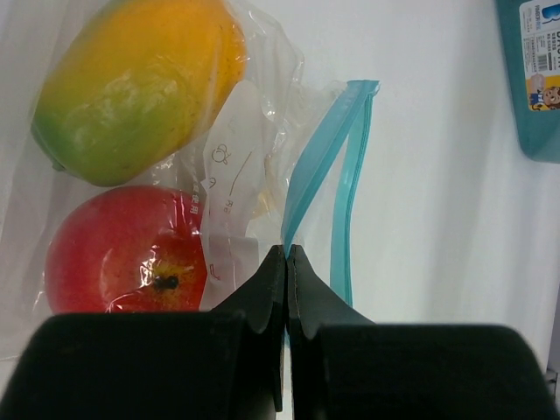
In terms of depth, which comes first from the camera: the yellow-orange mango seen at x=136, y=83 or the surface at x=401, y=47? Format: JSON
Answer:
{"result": "yellow-orange mango seen at x=136, y=83"}
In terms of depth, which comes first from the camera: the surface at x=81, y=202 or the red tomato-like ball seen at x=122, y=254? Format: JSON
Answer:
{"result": "red tomato-like ball seen at x=122, y=254"}
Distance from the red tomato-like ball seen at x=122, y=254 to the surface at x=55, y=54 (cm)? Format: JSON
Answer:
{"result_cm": 10.5}
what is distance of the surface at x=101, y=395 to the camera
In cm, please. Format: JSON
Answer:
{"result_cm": 3.0}
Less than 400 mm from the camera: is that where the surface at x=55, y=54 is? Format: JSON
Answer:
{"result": true}
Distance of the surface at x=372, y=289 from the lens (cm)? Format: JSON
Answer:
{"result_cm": 31.0}
